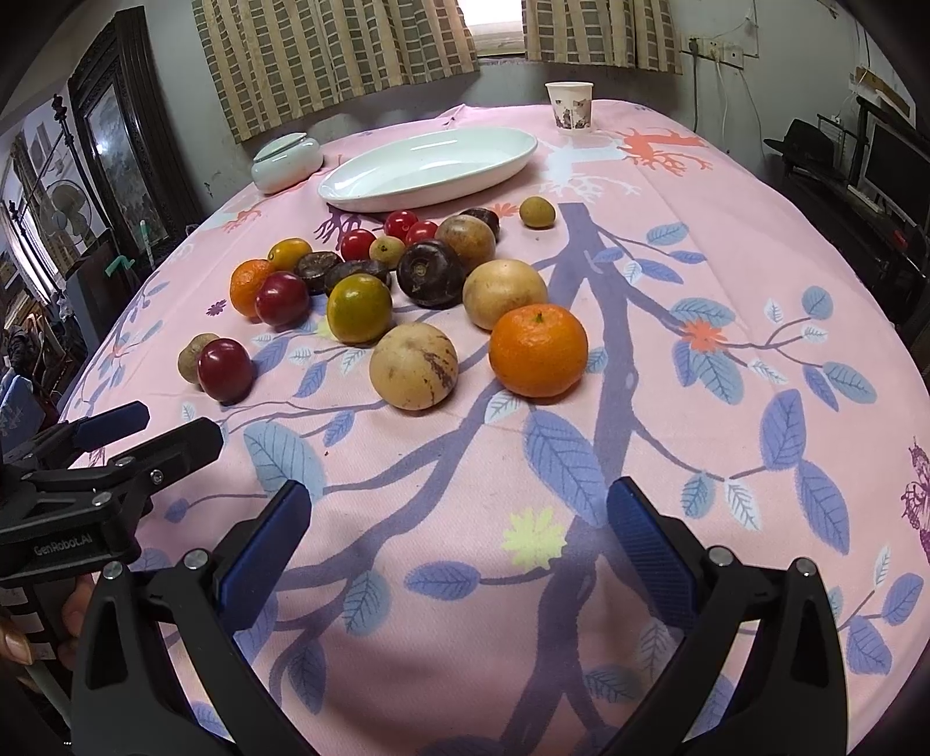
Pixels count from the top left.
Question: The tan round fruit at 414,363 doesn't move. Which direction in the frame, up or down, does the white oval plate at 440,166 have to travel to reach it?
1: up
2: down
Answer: 2: down

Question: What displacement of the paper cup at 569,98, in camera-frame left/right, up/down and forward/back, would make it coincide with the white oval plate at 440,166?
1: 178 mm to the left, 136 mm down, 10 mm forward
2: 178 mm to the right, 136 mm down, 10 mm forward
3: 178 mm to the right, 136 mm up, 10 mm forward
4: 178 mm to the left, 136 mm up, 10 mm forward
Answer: 1: 178 mm to the left, 136 mm down, 10 mm forward

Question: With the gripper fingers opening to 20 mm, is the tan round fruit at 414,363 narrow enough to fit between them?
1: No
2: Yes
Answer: 1: No

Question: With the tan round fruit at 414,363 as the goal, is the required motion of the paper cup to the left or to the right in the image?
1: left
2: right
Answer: 1: left

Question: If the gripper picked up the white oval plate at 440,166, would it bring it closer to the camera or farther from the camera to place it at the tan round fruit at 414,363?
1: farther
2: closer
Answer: 2: closer

